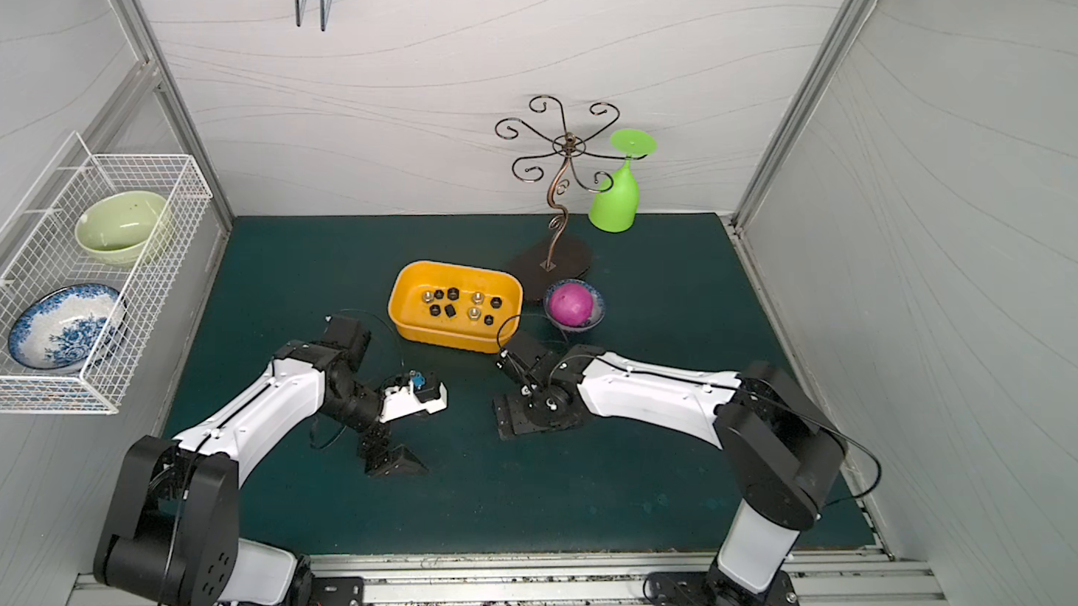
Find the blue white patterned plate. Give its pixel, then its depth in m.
(70, 328), 0.655 m
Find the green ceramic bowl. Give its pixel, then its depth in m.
(115, 231), 0.727 m
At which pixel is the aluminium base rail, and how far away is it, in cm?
(412, 601), 76.4 cm
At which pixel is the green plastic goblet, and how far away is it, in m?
(612, 209), 0.957 m
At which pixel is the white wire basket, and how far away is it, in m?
(51, 317), 0.644 m
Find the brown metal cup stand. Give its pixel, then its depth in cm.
(570, 148), 90.4 cm
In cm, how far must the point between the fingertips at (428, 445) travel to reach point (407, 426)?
9.9
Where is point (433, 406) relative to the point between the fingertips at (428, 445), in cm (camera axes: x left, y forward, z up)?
-1.1, -7.7, 7.8
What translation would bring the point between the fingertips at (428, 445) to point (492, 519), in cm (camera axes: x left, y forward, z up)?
-9.7, 2.4, -12.1
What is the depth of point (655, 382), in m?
0.583
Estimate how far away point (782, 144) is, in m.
1.081
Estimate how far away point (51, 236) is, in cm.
69.4
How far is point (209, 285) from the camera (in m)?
1.136
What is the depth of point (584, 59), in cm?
95.6
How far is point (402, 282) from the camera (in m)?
1.056
